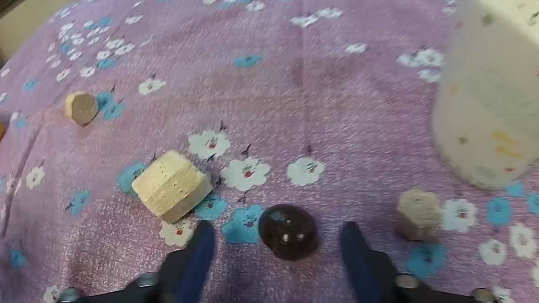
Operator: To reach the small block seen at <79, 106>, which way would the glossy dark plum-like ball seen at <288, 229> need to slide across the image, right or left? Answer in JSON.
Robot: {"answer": "left"}
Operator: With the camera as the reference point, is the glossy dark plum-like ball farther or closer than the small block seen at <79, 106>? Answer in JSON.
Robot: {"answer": "closer"}
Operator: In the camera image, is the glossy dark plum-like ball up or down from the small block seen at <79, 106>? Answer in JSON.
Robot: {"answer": "down"}
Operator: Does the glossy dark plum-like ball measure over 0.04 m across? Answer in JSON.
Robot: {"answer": false}
